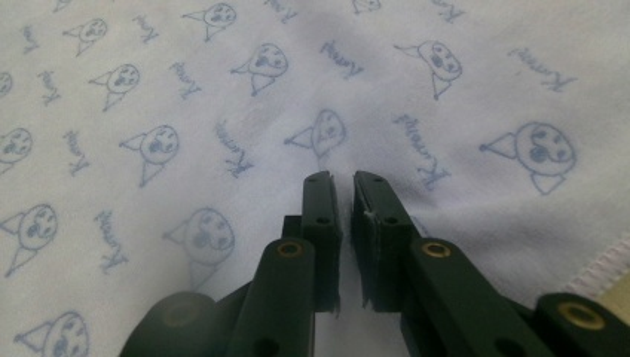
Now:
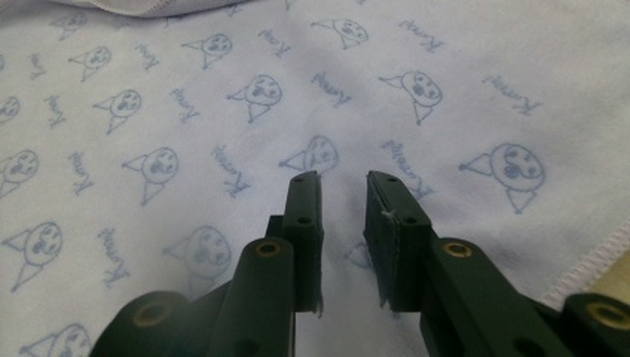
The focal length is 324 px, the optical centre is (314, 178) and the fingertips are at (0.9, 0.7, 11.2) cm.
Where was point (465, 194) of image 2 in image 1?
[485, 178]
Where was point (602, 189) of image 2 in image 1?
out of view
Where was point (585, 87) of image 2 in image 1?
[627, 60]
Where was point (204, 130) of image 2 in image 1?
[206, 106]
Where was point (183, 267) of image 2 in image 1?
[183, 252]
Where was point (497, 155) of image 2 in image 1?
[522, 135]
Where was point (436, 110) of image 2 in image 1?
[454, 85]
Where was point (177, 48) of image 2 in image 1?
[177, 19]
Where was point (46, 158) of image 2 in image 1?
[40, 137]
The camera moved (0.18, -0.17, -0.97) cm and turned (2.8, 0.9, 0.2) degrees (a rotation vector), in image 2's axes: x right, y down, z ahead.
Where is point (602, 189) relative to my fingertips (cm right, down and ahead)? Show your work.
Same point in image 1: out of view, so can't triangulate
Depth by eye ≈ 9.9 cm
Right of the camera ≈ 8.9 cm
Down from the camera ≈ 0.4 cm
From the fingertips = (right, down, depth) - fingertips = (8.9, 0.4, 9.9) - (0.9, 0.7, 11.2) = (8.0, -0.3, -1.3) cm
Between the fingers? no
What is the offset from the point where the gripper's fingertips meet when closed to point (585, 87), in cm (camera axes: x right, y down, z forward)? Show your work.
Same point in image 1: (627, 60)
Lens distortion: small, but the shift is too small to rely on once the turn is undone
Depth by eye ≈ 13.2 cm
Right of the camera ≈ 11.2 cm
Down from the camera ≈ -3.7 cm
From the fingertips = (right, down, depth) - fingertips = (11.2, -3.7, 13.2) - (0.9, 0.7, 11.2) = (10.3, -4.4, 2.0) cm
Between the fingers? no
